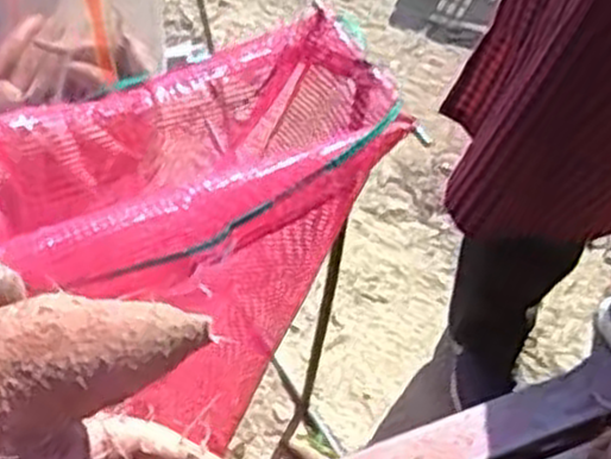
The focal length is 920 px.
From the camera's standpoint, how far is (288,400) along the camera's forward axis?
4.591 ft

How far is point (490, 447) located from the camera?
0.662 metres

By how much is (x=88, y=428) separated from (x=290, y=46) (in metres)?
0.541

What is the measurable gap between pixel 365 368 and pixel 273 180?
794mm

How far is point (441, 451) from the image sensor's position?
65.7cm

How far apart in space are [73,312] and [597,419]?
504 millimetres

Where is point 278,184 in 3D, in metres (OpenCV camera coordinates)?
(-0.022, -0.032, 0.695)

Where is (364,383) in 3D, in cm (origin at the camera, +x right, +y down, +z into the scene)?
(8.8, 23.8, 141.8)

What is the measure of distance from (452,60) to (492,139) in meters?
0.872

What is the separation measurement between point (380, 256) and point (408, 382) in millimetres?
253

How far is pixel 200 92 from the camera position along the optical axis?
74.8 cm

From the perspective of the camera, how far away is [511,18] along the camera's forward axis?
934mm

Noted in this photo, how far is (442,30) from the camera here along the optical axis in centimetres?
193.9

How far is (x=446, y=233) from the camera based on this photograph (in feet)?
5.296

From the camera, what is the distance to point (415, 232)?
162.7 cm

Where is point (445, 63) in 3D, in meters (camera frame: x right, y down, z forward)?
(0.259, -0.312, 1.849)

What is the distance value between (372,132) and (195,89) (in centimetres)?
14.6

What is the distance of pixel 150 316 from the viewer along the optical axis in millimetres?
278
